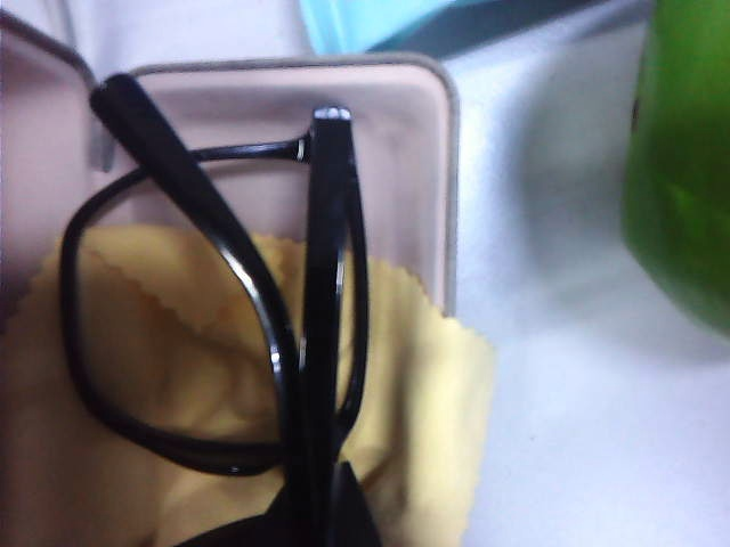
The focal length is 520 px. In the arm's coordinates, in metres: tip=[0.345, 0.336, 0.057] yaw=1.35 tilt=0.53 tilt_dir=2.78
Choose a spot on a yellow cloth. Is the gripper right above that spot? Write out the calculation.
Yellow cloth: pixel (445, 399)
Spot straight below the gripper: (323, 473)
Gap right in the picture ≈ 0.025 m
Gap up in the picture ≈ 0.011 m
Picture right, in the arm's axes = (cos(yaw), sin(yaw)) = (cos(1.35), sin(1.35)) = (0.219, 0.976)
Picture up, in the arm's axes = (-sin(yaw), cos(yaw)) = (-0.976, 0.219)
Move = gap right * picture right + gap up * picture up = 0.025 * (0.219, 0.976) + 0.011 * (-0.976, 0.219) = (-0.005, 0.027) m
New position = tip + move = (0.345, 0.336) + (-0.005, 0.027) = (0.340, 0.363) m
Length of the move = sqrt((-0.005)^2 + 0.027^2) = 0.027 m
Lined up (within 0.02 m)? 0.027 >= 0.02, so no
